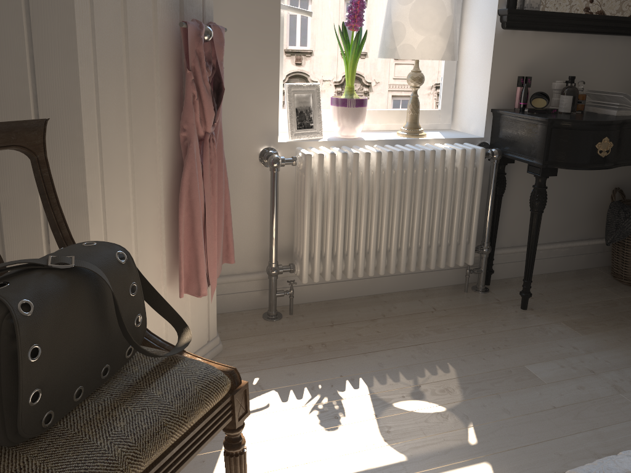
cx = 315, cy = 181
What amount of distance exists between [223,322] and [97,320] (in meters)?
1.30

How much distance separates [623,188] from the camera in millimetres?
2777

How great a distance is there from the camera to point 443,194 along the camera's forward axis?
2.28m

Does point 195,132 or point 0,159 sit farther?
point 195,132

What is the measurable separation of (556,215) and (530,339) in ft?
2.68

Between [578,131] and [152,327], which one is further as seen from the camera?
[578,131]

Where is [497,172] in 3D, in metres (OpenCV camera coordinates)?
(0.81, -0.04, 2.43)

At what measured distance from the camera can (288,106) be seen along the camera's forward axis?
2139 millimetres

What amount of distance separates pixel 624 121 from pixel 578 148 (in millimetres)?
233

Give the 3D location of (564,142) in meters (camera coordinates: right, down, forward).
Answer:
(0.96, -0.15, 2.10)

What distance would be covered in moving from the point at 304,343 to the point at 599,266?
1742mm

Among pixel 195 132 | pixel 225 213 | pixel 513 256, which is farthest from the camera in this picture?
pixel 513 256

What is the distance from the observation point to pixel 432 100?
259 centimetres

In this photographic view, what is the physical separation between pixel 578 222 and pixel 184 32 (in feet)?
7.16

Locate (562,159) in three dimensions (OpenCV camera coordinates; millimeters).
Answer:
(963, -85, 2116)

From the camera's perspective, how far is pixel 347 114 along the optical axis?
223cm

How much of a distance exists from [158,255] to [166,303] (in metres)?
0.55

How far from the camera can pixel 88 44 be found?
1265 mm

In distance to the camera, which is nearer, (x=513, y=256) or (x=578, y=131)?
(x=578, y=131)

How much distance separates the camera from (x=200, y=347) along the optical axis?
6.03 ft

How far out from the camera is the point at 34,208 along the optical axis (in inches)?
50.7

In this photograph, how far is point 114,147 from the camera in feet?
4.52

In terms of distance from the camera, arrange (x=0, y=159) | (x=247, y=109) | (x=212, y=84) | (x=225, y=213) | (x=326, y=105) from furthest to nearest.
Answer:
(x=326, y=105), (x=247, y=109), (x=225, y=213), (x=212, y=84), (x=0, y=159)
